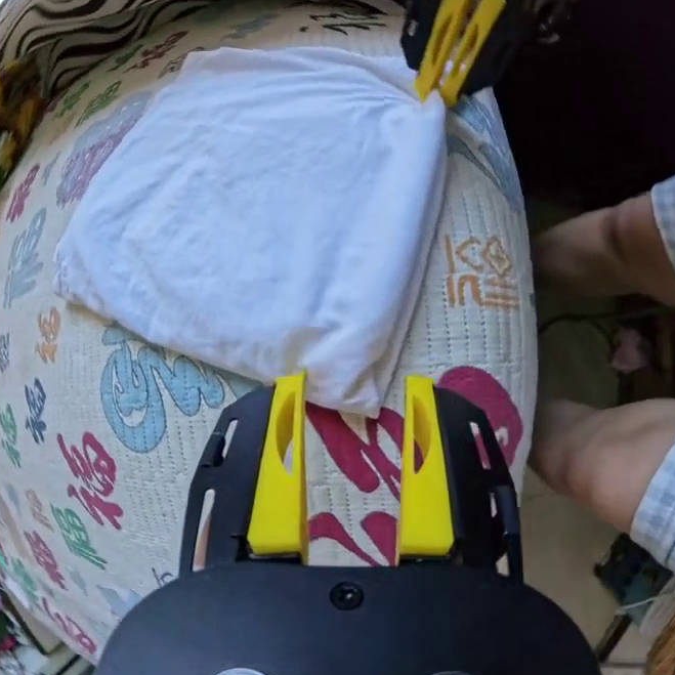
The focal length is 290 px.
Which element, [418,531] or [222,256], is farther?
[222,256]

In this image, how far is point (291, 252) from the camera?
21.0 cm

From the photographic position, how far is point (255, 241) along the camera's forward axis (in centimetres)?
21.4

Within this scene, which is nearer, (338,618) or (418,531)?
(338,618)

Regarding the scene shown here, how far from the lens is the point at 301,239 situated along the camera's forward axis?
0.210 m

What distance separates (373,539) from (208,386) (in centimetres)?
17.9

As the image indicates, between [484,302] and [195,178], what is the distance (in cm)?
26.7

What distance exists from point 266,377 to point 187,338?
0.076 metres

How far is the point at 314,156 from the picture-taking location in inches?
8.21

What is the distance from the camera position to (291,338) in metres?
0.208

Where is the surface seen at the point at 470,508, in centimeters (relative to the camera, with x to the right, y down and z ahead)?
(3.5, 4.5, 6.2)

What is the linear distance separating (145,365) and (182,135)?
0.222 meters

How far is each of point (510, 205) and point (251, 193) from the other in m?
0.225

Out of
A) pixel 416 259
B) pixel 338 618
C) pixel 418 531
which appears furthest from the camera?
pixel 416 259

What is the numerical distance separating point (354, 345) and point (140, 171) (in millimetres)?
288

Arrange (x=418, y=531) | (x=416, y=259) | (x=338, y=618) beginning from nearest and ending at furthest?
(x=338, y=618) → (x=418, y=531) → (x=416, y=259)

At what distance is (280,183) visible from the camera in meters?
0.212

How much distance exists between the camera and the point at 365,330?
0.660 ft

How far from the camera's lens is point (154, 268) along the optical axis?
0.227 meters

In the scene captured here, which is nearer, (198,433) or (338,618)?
(338,618)

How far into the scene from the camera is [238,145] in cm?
21.5

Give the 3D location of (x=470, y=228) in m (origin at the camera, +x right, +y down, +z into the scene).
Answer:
(0.103, -0.088, 0.206)

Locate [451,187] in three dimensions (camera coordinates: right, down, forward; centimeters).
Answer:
(8.9, -12.3, 20.7)
